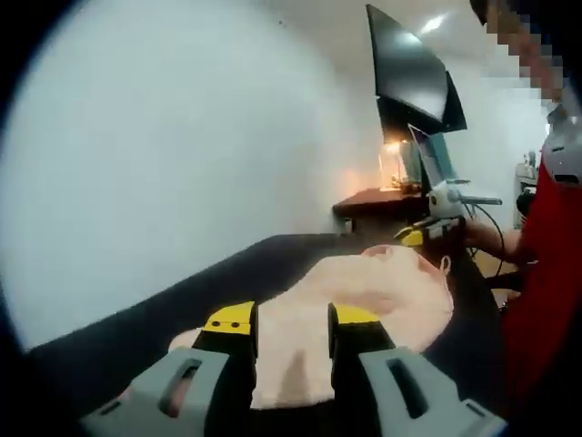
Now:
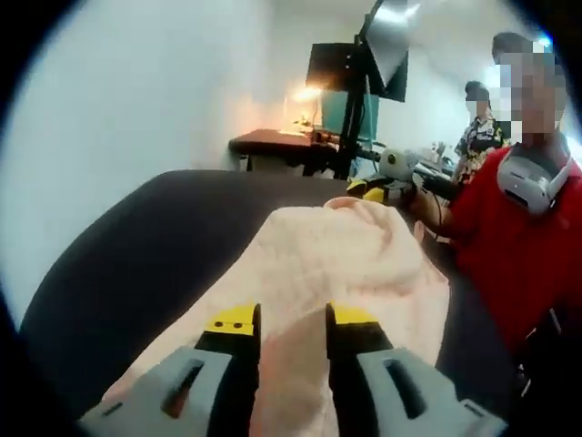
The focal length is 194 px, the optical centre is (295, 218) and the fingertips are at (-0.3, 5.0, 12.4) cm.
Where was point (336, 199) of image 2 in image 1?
[373, 247]
